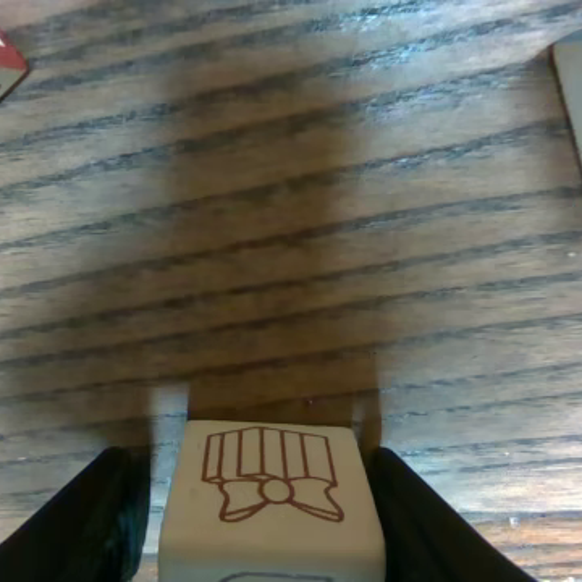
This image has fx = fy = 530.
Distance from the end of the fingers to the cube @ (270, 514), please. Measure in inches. ~0.9 inches
